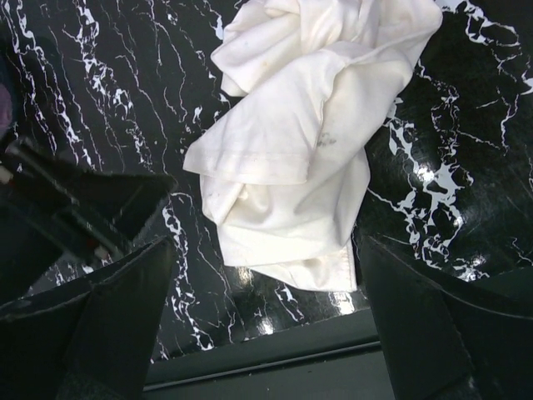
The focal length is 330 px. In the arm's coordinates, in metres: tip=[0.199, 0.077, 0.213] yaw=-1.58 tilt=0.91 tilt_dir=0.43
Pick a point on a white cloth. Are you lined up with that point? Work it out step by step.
White cloth: at (321, 68)
Where the gripper would land if it went straight down: (365, 208)
Gap right in the picture ≈ -0.020 m
Gap up in the picture ≈ 0.118 m
Picture right, in the arm's axes = (cos(yaw), sin(yaw)) = (cos(-1.58), sin(-1.58)) = (-0.009, -1.000)
Picture up, in the arm's axes = (-sin(yaw), cos(yaw)) = (1.000, -0.009)
Move = gap right × picture right + gap up × picture up = -0.020 × (-0.009, -1.000) + 0.118 × (1.000, -0.009) = (0.118, 0.019) m
New position = tip + move = (0.199, 0.077) + (0.118, 0.019) = (0.317, 0.096) m
Distance to move = √(0.118² + 0.019²) = 0.120 m
Lined up (within 0.02 m)? 0.120 ≥ 0.02, so no
